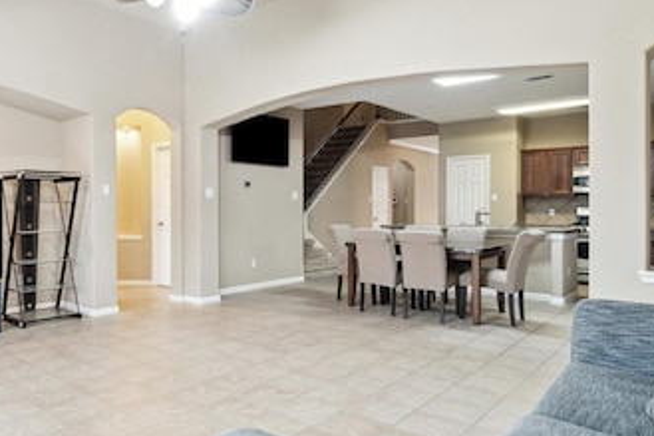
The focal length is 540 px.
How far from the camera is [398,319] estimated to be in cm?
594

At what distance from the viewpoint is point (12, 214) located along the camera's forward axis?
5265 millimetres

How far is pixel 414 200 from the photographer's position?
1412 centimetres

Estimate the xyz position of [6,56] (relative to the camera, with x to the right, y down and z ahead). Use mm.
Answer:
(-3077, -1549, 4709)

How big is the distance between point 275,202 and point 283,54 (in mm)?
2769

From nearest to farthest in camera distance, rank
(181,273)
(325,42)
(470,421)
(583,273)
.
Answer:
1. (470,421)
2. (325,42)
3. (181,273)
4. (583,273)

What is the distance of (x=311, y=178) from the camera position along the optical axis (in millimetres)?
10272

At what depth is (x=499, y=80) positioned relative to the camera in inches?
260

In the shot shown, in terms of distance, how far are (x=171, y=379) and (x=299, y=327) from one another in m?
1.90

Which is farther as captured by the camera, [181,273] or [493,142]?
[493,142]

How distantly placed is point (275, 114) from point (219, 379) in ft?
16.7

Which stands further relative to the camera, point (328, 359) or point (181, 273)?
point (181, 273)

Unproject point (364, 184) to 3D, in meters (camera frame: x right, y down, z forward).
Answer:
(0.66, -0.68, 11.10)

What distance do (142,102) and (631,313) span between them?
512 cm

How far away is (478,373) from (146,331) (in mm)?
2964

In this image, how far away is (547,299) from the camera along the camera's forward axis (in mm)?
7511

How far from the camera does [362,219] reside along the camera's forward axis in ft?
36.3

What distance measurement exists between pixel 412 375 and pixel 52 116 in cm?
464

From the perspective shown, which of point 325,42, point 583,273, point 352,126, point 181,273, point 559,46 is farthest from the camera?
point 352,126

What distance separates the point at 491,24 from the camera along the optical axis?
179 inches

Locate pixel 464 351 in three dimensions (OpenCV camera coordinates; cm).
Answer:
(109, 111, 475)

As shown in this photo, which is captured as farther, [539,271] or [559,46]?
[539,271]

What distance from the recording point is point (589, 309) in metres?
2.93
